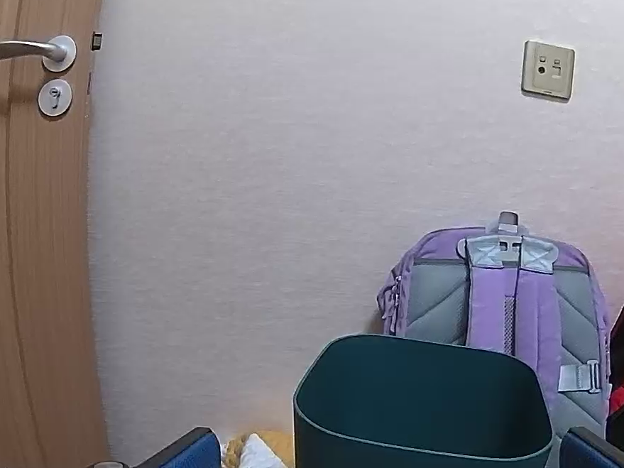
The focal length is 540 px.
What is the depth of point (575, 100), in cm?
76.8
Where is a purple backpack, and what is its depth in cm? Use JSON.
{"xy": [497, 288], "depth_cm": 72.0}
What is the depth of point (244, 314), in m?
0.829
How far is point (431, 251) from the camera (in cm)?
74.2
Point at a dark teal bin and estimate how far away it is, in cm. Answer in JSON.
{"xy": [375, 410], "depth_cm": 60.4}
